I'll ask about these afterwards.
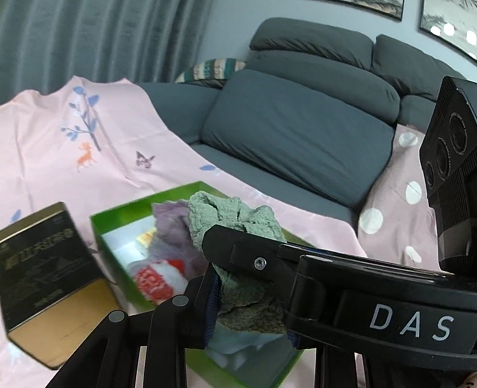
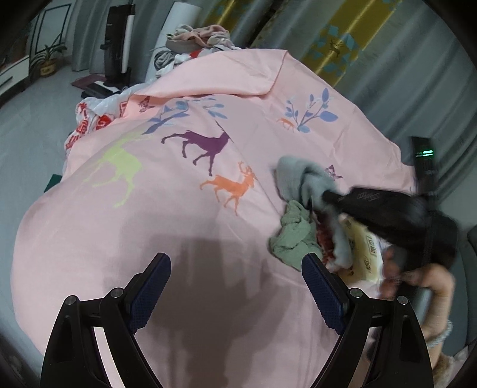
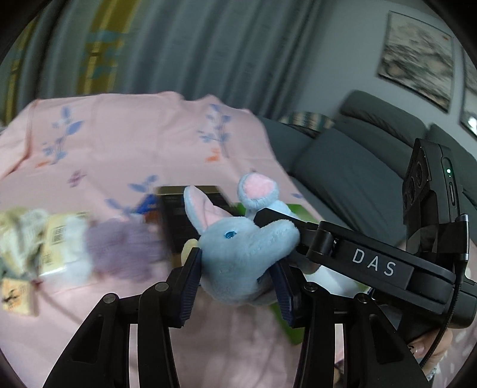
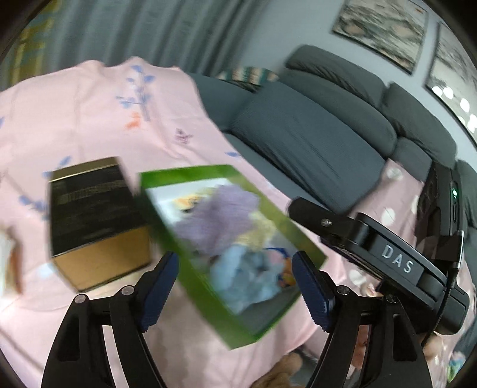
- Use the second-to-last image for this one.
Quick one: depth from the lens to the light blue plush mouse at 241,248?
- approx. 102 mm
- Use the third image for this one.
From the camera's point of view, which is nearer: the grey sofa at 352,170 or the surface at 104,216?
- the surface at 104,216
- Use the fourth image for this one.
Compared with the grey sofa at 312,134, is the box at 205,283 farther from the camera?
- no
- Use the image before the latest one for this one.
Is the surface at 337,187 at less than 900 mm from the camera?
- yes
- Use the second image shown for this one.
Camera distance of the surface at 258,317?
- approx. 157 mm
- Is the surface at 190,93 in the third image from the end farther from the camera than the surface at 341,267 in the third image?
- yes
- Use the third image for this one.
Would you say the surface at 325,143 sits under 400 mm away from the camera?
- no
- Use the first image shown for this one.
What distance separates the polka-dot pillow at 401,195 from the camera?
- approx. 498 mm
